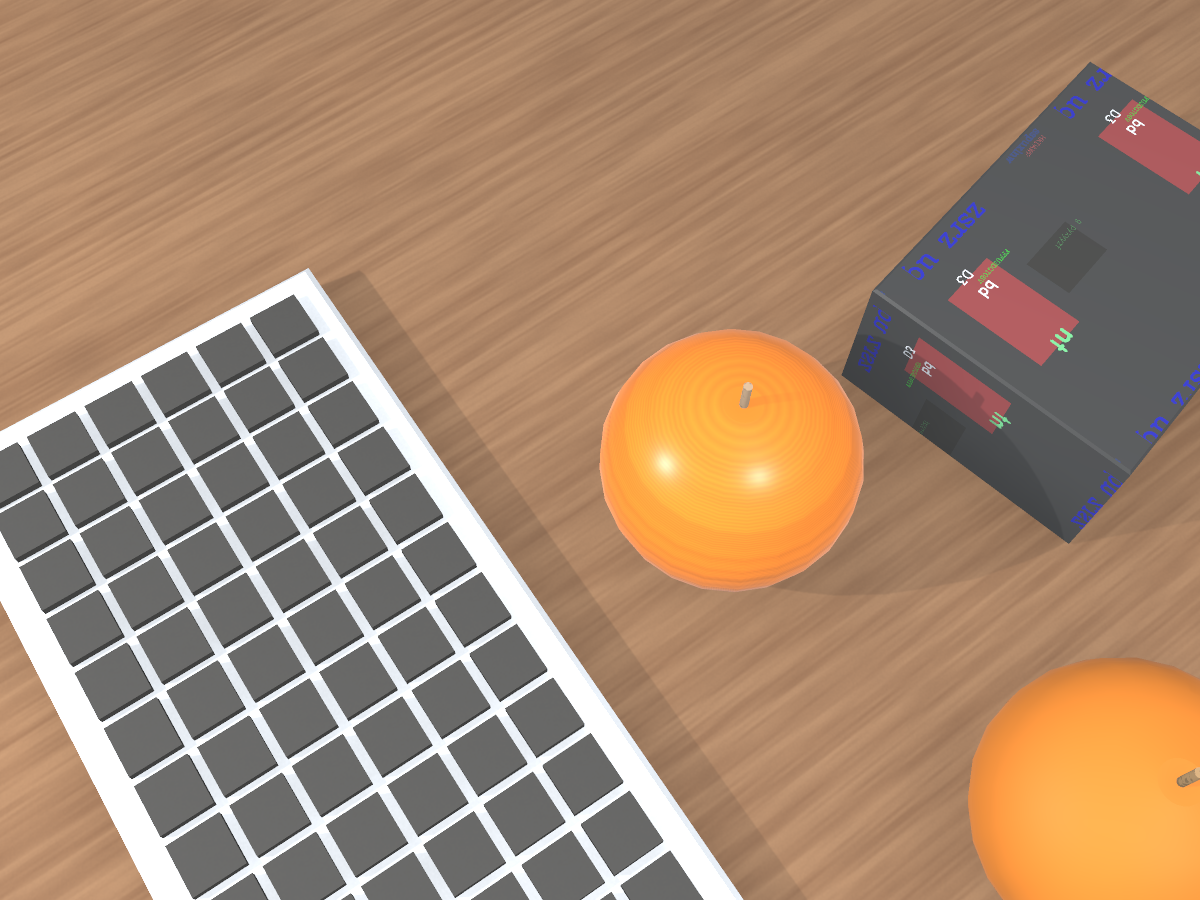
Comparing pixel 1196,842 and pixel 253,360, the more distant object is pixel 253,360.
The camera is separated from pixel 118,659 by 37.8 centimeters.
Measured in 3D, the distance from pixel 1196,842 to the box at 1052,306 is 15.5 centimeters.
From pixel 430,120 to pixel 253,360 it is 12.0 centimeters.
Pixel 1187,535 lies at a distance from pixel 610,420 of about 18.7 centimeters.
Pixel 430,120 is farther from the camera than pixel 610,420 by 10.5 centimeters.
